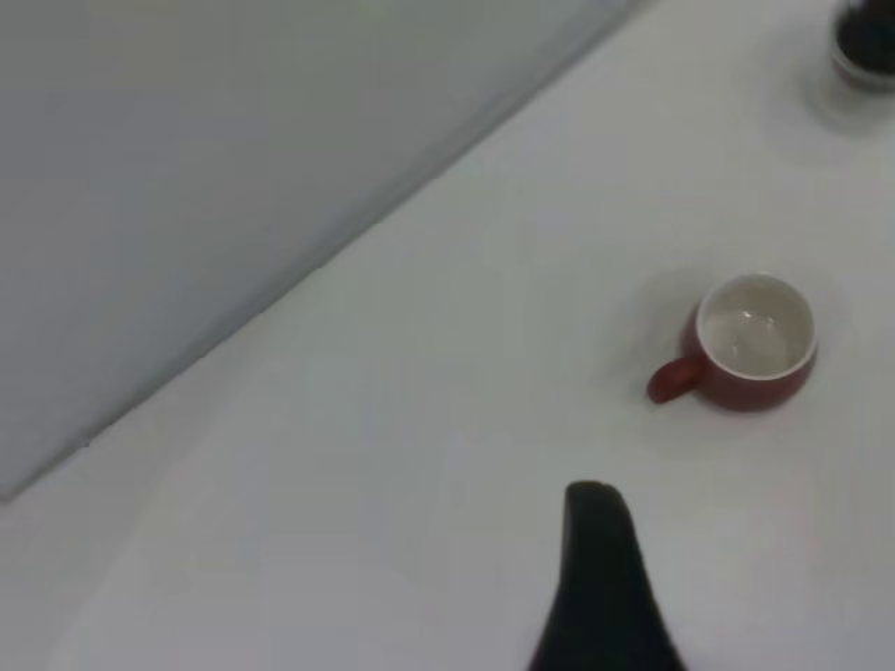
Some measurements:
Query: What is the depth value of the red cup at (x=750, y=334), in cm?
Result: Somewhere near 65.3 cm.
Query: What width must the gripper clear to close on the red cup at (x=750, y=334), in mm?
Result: roughly 88 mm
